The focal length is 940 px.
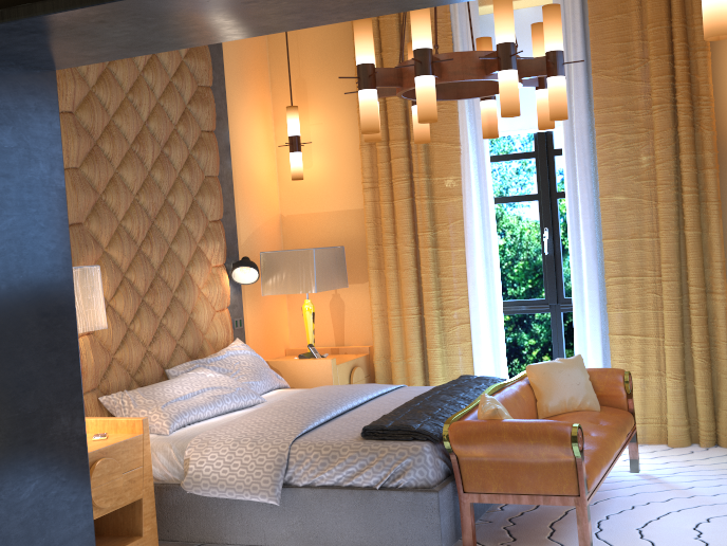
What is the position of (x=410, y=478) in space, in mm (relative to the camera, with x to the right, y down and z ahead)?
(209, 910, 4150)

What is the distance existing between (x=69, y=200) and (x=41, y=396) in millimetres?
2043

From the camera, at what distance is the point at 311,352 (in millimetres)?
6494

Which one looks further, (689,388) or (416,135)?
(689,388)

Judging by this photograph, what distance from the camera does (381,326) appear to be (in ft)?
21.9

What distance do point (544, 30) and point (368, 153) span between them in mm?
2456

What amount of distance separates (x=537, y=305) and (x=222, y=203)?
2298mm

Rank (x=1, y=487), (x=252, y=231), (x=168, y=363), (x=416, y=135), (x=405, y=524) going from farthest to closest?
(x=252, y=231)
(x=168, y=363)
(x=416, y=135)
(x=405, y=524)
(x=1, y=487)

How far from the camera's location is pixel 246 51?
683 cm

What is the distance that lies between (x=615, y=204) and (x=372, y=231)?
1708 mm

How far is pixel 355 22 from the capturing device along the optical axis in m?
4.33

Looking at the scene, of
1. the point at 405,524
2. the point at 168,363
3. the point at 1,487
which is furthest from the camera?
the point at 168,363

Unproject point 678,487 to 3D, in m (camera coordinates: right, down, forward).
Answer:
(1.69, 1.15, 4.95)

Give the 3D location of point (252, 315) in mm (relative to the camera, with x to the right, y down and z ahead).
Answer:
(-786, 303, 6701)

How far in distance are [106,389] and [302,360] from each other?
1.53 meters

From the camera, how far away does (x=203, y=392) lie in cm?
531

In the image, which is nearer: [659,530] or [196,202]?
[659,530]

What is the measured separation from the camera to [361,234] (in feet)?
22.5

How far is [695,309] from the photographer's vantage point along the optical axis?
571 cm

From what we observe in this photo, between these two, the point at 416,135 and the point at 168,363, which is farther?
the point at 168,363

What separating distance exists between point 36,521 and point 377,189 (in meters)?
3.98

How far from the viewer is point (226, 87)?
21.5 ft

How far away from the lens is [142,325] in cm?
545
